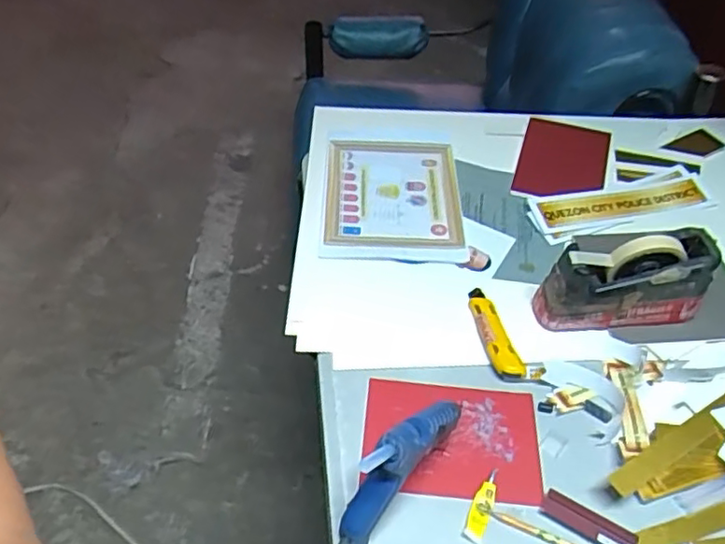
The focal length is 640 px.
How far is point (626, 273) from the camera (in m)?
0.761
